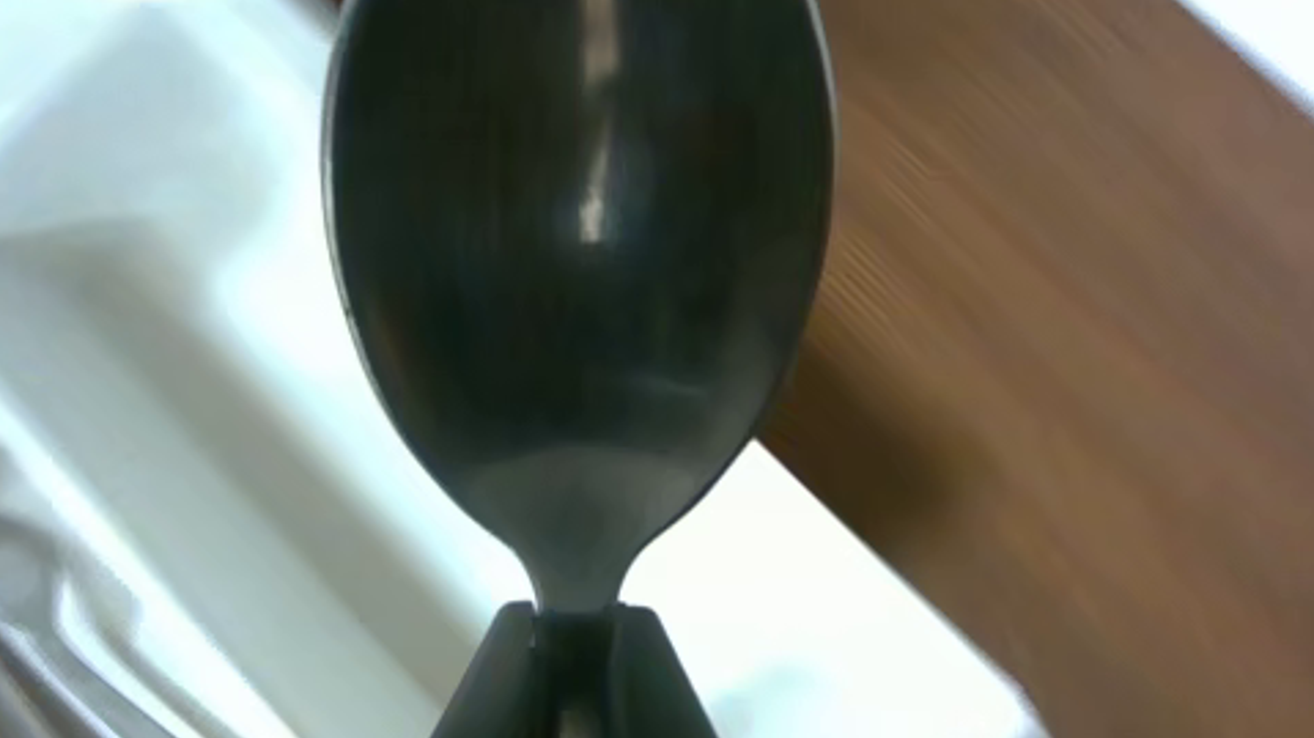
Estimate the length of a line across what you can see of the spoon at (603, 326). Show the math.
Physical span ≈ 4.7 cm
Opposite edges: (352, 326), (799, 326)
Apparent span = 799 − 352 = 447 px
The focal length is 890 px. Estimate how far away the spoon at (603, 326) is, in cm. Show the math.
Distance = focal length × physical span / apparent span = 890 × 4.7 / 447 = 9.4 cm
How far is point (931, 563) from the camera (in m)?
0.23
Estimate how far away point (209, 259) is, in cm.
25.4
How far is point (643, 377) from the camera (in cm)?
9.2
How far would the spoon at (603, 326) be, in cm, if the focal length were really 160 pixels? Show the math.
Distance = focal length × physical span / apparent span = 160 × 4.7 / 447 = 1.7 cm
